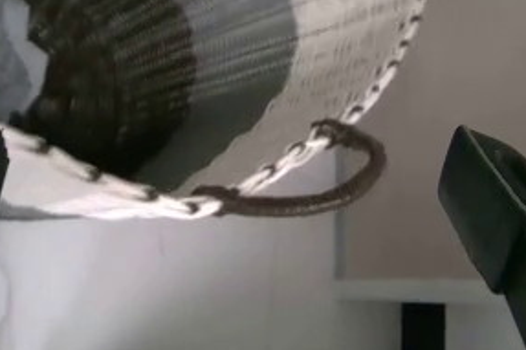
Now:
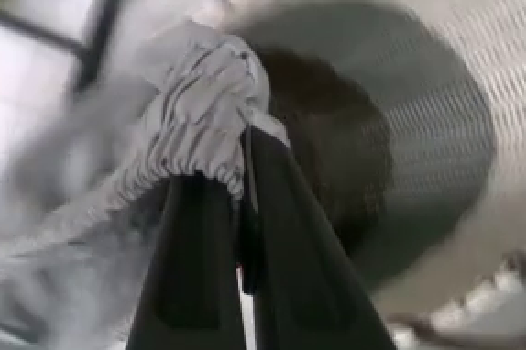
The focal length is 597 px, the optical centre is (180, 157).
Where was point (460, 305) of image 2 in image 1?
[270, 169]
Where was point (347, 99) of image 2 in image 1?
out of view
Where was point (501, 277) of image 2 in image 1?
[311, 142]
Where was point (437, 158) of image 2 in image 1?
[241, 52]
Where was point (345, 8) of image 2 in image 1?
out of view
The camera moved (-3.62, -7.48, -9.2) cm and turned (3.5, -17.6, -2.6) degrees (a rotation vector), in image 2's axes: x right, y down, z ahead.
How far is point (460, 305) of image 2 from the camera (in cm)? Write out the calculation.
In image 1: (270, 169)
Lens distortion: small
Without the rotation = (270, 169) rotated by (-3.5, 17.6, 2.6) degrees = (472, 218)
Shift in y = 218 - 305 = -87 px
Pixels from centre = 218 - 157 = 61 px
Depth = (focal length × move down - pixels from centre × move ahead) / shift = (597 × (-7.48) - 61 × (-9.2)) / (-87) = (-4465.56 - (-561.2)) / (-87) = -3904.36 / (-87) = 44.9 cm
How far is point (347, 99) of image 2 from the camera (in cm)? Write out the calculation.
In image 1: out of view, so can't triangulate
Depth by eye ≈ 82.3 cm
